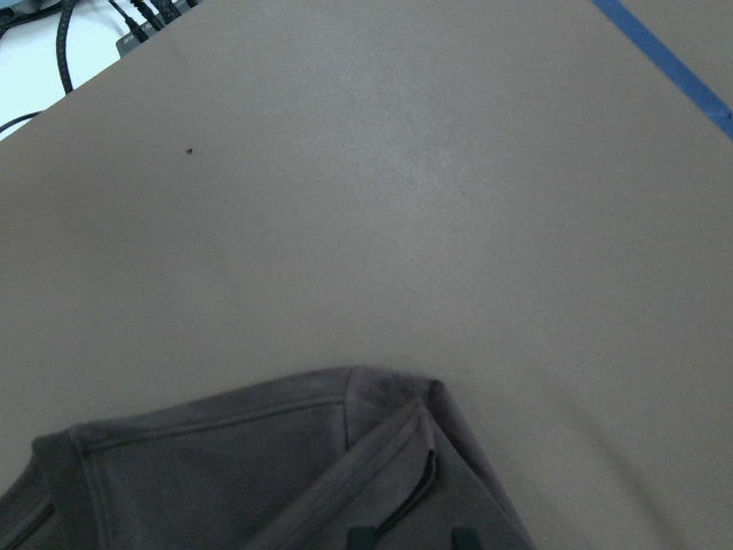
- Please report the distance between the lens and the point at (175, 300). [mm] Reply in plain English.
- The distance between the lens and the point at (175, 300) is 260 mm.
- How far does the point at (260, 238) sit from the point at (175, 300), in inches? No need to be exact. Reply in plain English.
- A straight line from the point at (175, 300) to the point at (260, 238) would be 2 in long.
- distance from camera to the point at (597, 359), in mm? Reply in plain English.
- The point at (597, 359) is at a depth of 222 mm.
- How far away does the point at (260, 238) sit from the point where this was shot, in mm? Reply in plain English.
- Looking through the camera, the point at (260, 238) is about 261 mm away.
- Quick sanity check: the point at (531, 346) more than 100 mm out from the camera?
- Yep.
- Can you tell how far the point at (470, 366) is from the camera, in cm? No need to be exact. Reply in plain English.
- The point at (470, 366) is at a depth of 23 cm.
